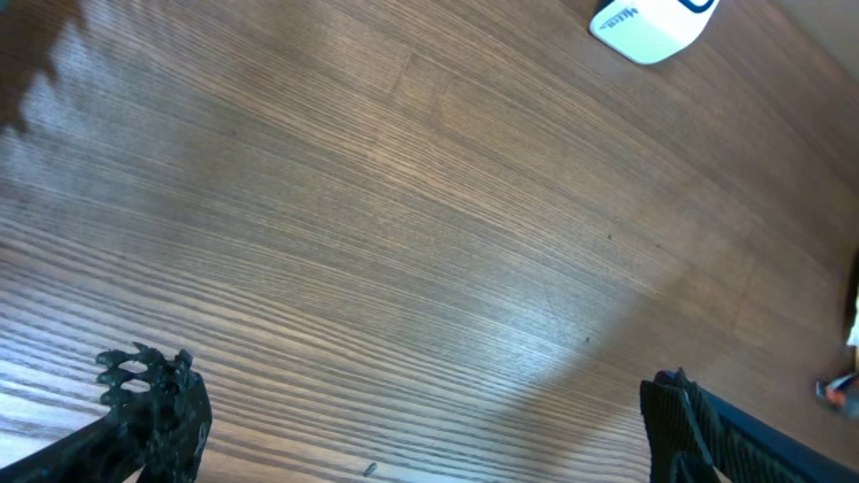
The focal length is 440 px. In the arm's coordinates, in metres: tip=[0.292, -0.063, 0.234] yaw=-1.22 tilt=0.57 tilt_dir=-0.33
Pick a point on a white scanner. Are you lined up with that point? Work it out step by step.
White scanner: pixel (648, 28)
Spot straight below the gripper: (305, 277)
Offset right in the image ≈ 0.293 m
Offset up in the image ≈ 0.221 m
Image right, in the arm's axes = (cos(yaw), sin(yaw)) = (cos(-1.22), sin(-1.22)) = (0.344, -0.939)
Image up, in the arm's axes = (-sin(yaw), cos(yaw)) = (0.939, 0.344)
Move = offset right × image right + offset up × image up = 0.293 × (0.344, -0.939) + 0.221 × (0.939, 0.344) = (0.308, -0.199) m
New position = tip + move = (0.292, -0.063) + (0.308, -0.199) = (0.600, -0.262) m
Length of the move = √(0.308² + (-0.199)²) = 0.367 m
Lined up (within 0.02 m)? 0.367 ≥ 0.02, so no
